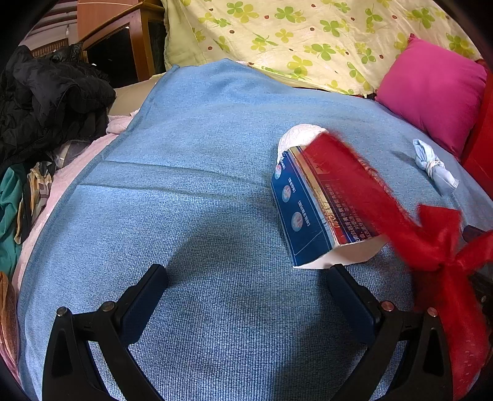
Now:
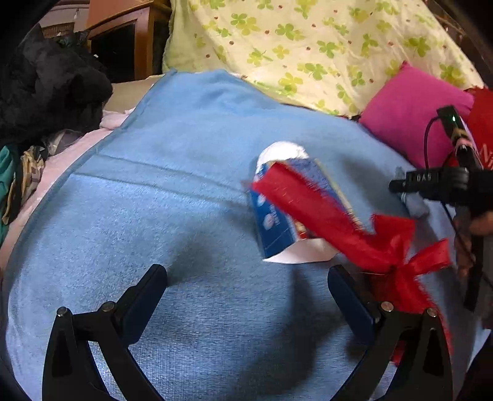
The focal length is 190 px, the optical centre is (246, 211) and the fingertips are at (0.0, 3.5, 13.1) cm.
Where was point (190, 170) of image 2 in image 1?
[201, 166]
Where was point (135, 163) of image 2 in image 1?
[142, 166]
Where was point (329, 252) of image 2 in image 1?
[370, 252]
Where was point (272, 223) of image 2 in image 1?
[301, 224]
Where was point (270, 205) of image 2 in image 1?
[298, 201]
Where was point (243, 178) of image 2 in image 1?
[263, 170]
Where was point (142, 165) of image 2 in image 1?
[149, 167]
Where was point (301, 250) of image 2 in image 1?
[338, 254]
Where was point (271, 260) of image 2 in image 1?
[303, 267]
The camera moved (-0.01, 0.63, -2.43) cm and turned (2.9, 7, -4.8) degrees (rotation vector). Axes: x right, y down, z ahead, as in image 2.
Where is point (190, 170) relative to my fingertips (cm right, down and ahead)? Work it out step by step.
Match in image 1: (201, 166)
Lens distortion: too large to triangulate
Depth ≈ 20.1 cm
Right of the camera ≈ -6.2 cm
Down from the camera ≈ -4.6 cm
From the fingertips = (right, down, depth) − fingertips = (-6.2, -4.6, 20.1) − (0.0, 3.5, 13.1) = (-6.2, -8.1, 7.0) cm
Between the fingers? no
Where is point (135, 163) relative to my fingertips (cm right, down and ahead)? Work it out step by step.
Match in image 1: (142, 166)
Lens distortion: too large to triangulate
Depth ≈ 20.5 cm
Right of the camera ≈ -14.0 cm
Down from the camera ≈ -6.1 cm
From the fingertips = (right, down, depth) − fingertips = (-14.0, -6.1, 20.5) − (0.0, 3.5, 13.1) = (-14.0, -9.6, 7.4) cm
Between the fingers? no
